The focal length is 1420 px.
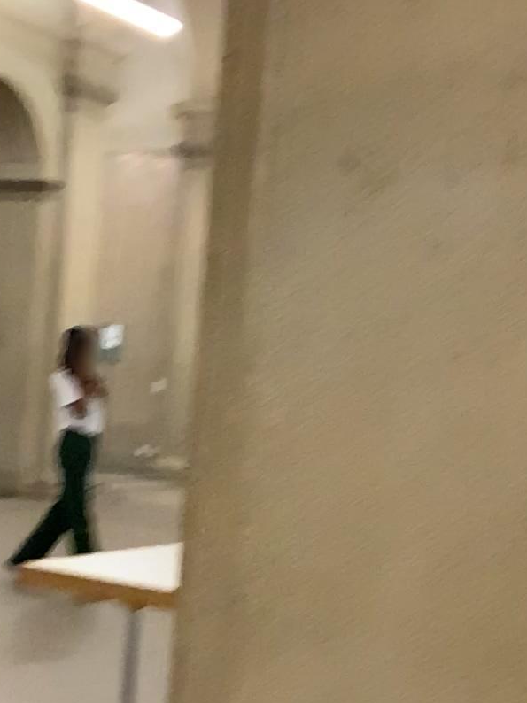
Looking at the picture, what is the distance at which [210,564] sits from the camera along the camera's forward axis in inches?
79.0

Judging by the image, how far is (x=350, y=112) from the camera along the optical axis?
1.92 metres

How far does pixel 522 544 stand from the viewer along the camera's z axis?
1.79 metres

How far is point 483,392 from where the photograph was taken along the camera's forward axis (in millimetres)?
1818

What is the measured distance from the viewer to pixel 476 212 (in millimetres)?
1835

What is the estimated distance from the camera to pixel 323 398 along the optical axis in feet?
6.29

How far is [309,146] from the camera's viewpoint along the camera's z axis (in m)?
1.95

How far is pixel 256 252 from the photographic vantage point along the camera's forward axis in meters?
1.99
